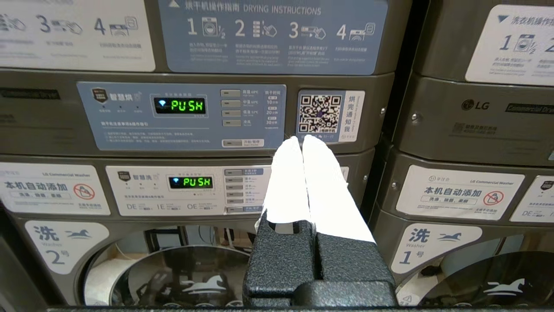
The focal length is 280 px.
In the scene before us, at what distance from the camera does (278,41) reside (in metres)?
0.365

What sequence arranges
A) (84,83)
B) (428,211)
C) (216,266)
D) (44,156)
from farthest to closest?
(216,266) > (428,211) > (44,156) > (84,83)

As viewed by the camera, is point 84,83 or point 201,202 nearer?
point 84,83

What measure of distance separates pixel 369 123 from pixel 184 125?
0.944 feet

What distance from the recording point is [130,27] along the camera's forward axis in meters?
0.341

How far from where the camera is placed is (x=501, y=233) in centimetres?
54.4

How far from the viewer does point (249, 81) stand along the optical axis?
38.8cm

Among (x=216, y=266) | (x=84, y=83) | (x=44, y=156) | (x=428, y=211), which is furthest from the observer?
(x=216, y=266)

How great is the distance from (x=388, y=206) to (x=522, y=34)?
32.8 cm

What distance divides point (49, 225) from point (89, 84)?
1.003ft

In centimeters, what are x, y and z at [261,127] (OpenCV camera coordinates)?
(-2.6, -4.4, 42.5)

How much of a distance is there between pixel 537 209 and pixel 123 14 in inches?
28.74

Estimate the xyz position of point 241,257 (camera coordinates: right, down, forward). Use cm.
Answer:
(-7.9, 21.3, 59.6)

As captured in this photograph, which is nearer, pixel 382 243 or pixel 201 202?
pixel 201 202

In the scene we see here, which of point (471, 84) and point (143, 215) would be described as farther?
point (143, 215)

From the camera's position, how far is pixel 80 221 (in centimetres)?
50.1

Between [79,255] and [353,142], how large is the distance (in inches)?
22.07

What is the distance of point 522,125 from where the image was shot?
0.425 meters

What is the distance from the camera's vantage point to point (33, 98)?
0.380 m

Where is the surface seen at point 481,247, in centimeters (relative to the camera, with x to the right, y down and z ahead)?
(41.5, 18.6, 57.3)

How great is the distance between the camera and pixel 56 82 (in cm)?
36.9

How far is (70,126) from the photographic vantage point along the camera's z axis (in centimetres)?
40.3

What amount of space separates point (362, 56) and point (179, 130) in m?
0.281
